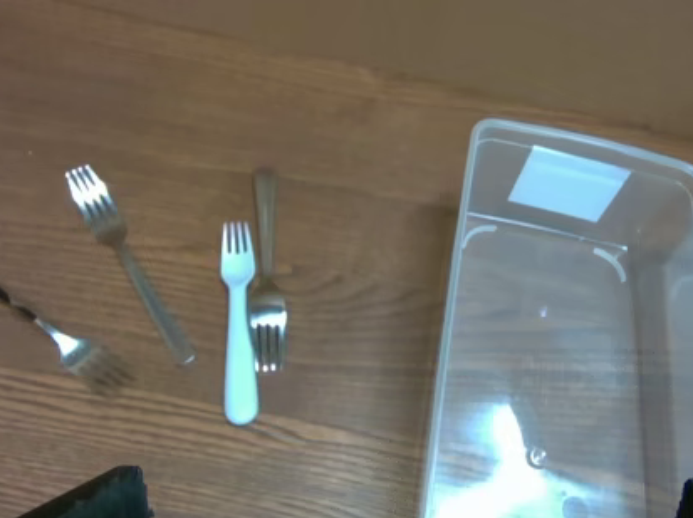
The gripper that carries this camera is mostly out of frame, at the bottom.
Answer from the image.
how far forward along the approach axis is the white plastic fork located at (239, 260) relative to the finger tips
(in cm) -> 32.1 centimetres more.
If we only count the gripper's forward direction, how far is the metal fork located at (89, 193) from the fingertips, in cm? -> Around 34.4 centimetres to go.
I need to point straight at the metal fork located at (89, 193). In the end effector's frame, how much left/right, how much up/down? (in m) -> Move 0.253 metres to the left and 0.036 metres down.
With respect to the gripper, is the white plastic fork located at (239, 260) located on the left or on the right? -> Left.
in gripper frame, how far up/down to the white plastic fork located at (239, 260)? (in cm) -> Move 8.3 centimetres down.
